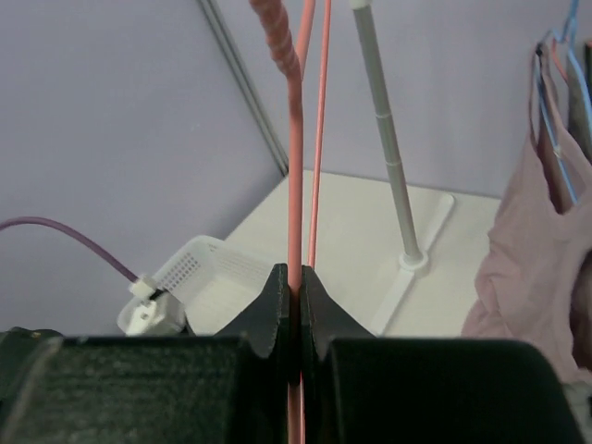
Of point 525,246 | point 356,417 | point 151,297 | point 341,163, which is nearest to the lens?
point 356,417

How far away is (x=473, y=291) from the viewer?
0.617m

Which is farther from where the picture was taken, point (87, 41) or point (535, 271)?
point (87, 41)

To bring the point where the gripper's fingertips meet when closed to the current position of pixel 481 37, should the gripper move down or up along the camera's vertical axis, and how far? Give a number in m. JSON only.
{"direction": "up", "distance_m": 0.311}

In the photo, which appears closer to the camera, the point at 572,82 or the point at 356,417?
the point at 356,417

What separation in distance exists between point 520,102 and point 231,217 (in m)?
0.750

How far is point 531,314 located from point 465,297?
184 millimetres

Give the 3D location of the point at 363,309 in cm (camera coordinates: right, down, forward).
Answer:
(11.9, 15.4, 67.1)

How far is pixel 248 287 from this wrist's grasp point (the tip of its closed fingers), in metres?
0.681

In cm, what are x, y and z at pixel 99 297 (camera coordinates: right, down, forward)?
(-46.0, 16.4, 82.4)

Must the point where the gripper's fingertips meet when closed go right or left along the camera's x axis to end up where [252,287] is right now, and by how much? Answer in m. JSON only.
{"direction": "left", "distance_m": 0.103}

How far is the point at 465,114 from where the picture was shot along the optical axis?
0.661 metres

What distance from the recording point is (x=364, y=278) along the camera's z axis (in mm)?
722

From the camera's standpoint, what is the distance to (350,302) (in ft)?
2.272

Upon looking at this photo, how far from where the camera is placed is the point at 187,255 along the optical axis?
0.845 m

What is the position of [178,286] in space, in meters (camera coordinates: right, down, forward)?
(-0.280, 0.139, 0.833)

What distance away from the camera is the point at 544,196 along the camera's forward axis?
390 mm

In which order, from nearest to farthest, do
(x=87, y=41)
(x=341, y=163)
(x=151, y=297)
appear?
(x=151, y=297)
(x=87, y=41)
(x=341, y=163)

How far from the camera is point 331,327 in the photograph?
0.272 feet

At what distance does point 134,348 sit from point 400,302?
0.650 meters

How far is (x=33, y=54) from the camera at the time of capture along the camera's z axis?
0.637 m

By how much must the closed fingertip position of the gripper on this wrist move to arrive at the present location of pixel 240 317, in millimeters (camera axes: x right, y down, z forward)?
(-13, 4, -57)

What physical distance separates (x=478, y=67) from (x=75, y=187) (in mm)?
789

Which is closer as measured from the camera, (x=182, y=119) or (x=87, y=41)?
(x=87, y=41)

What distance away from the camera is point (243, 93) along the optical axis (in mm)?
975

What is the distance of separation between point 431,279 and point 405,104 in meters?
0.348

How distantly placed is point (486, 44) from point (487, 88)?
7.3 centimetres
